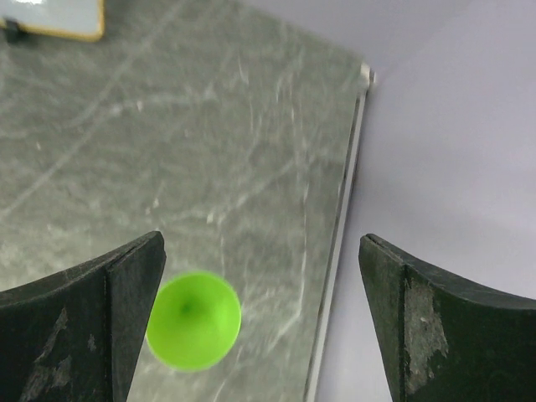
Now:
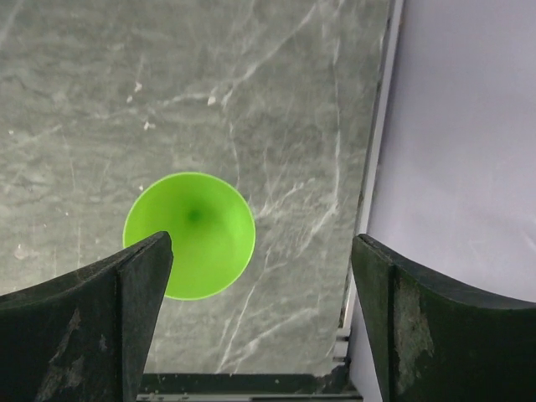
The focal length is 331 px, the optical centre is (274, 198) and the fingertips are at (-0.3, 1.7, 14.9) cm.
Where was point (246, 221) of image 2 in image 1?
[234, 312]
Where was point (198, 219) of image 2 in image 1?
[189, 310]
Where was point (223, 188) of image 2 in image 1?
[214, 284]
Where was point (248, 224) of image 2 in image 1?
[235, 314]
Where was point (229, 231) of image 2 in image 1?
[215, 321]
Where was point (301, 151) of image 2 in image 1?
[274, 264]
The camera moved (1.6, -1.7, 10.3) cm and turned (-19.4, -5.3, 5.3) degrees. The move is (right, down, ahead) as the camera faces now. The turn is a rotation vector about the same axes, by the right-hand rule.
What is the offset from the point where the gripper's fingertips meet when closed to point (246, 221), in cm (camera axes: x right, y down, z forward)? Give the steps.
In image 1: (234, 312)
Lens distortion: small
With the camera's turn undone = (234, 312) rotated by (19.4, 5.3, -5.3) degrees = (271, 197)
Disparity in x = 271 - 246 = 25 px
Pixels from centre = 271 - 274 = -3 px
Depth = (focal length · move right - pixels from centre · move ahead) / disparity = (331 · 1.6 - (-3) · 10.3) / 25 = (529.6 - (-30.9)) / 25 = 560.5 / 25 = 22.4 cm
Right of the camera = (x - centre x) · depth / focal length = (246 - 274) · 22.4 / 331 = -1.9 cm
Down from the camera = (y - centre y) · depth / focal length = (221 - 198) · 22.4 / 331 = 1.6 cm
Offset = (right, down, depth) - fingertips = (-1.9, 1.6, 22.4) - (-0.3, 1.7, 14.9) = (-1.6, -0.1, 7.5) cm
Between the fingers? no
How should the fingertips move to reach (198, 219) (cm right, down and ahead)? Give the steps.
In image 1: (189, 310)
Lens distortion: small
With the camera's turn undone = (189, 310) rotated by (19.4, 5.3, -5.3) degrees = (230, 198)
Disparity in x = 230 - 198 = 32 px
Pixels from centre = 230 - 274 = -44 px
Depth = (focal length · move right - pixels from centre · move ahead) / disparity = (331 · 1.6 - (-44) · 10.3) / 32 = (529.6 - (-453.2)) / 32 = 982.8 / 32 = 30.7 cm
Right of the camera = (x - centre x) · depth / focal length = (198 - 274) · 30.7 / 331 = -7.0 cm
Down from the camera = (y - centre y) · depth / focal length = (219 - 198) · 30.7 / 331 = 1.9 cm
Offset = (right, down, depth) - fingertips = (-7.0, 1.9, 30.7) - (-0.3, 1.7, 14.9) = (-6.7, 0.2, 15.8) cm
Between the fingers? no
